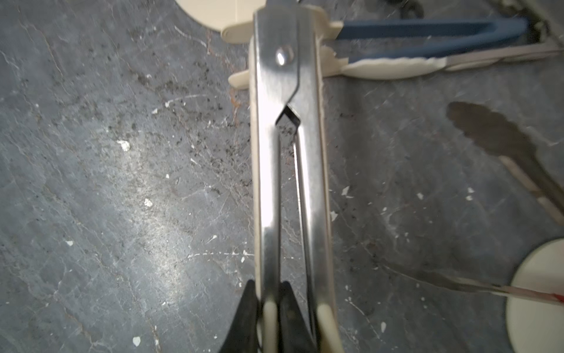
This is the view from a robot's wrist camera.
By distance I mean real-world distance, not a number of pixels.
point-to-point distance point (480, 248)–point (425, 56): 0.182 meters.
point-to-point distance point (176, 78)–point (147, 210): 0.113 meters.
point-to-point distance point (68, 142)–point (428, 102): 0.335 meters.
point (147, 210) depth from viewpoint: 0.175 meters.
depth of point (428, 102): 0.193 meters.
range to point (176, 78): 0.178 meters.
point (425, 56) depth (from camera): 0.180 meters.
